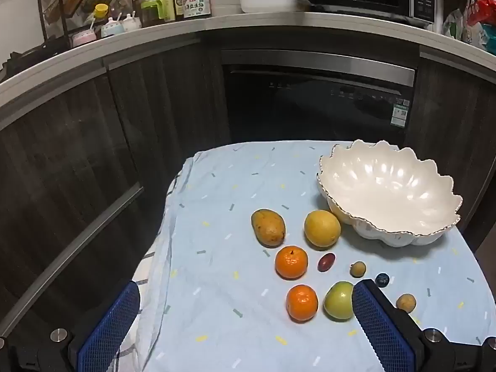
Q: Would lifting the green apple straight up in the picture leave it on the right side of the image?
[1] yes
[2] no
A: 1
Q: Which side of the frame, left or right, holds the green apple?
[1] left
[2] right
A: 2
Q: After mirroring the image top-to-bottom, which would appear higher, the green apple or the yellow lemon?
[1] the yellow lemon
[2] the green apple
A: 2
